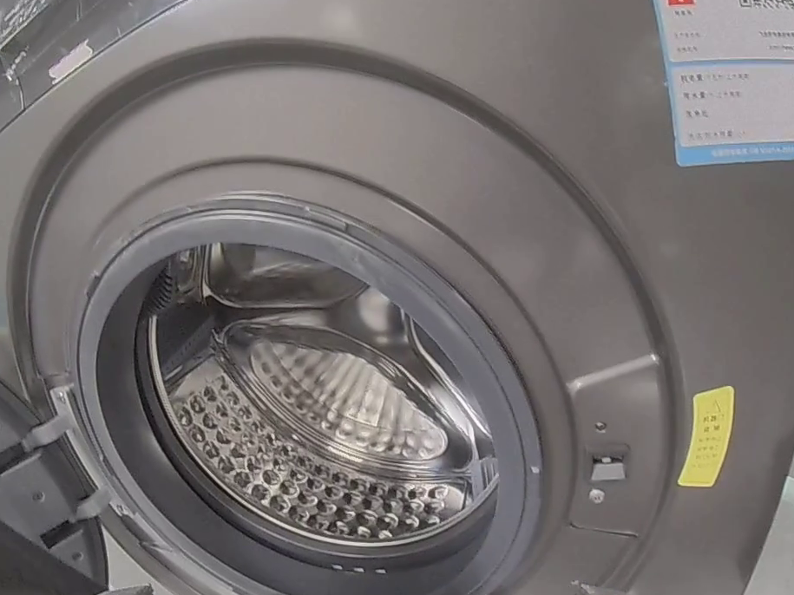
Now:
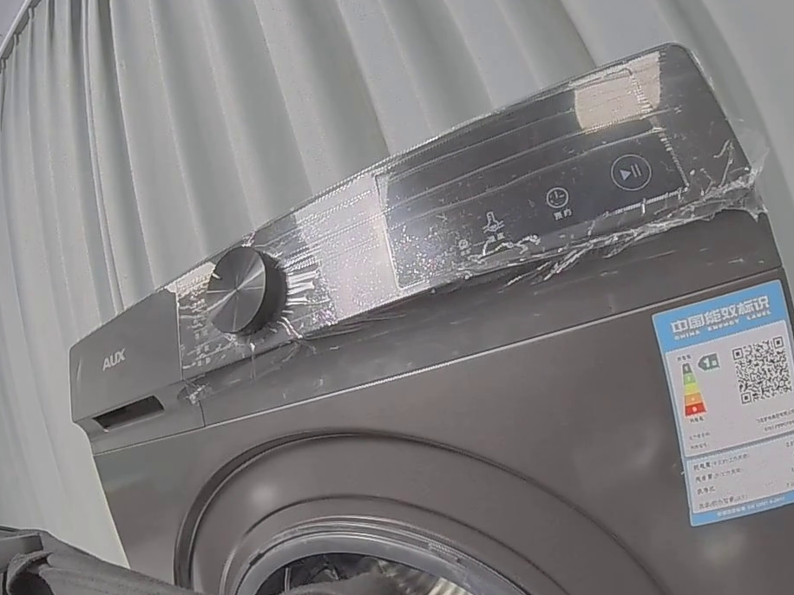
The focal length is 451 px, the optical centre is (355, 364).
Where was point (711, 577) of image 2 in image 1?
[698, 253]
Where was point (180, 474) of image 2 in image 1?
[5, 192]
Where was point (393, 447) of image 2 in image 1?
[258, 71]
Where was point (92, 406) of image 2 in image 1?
out of view
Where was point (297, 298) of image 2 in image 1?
out of view
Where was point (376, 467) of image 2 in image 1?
[235, 108]
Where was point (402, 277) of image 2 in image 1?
out of view
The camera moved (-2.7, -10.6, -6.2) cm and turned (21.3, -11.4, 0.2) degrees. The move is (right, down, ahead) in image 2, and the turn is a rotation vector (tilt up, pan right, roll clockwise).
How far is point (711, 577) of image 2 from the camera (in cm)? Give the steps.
Same point in image 1: (698, 253)
Lens distortion: too large to triangulate
Estimated depth: about 18.6 cm
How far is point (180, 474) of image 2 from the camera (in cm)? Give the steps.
Same point in image 1: (5, 192)
Lens distortion: too large to triangulate
Estimated depth: about 37.2 cm
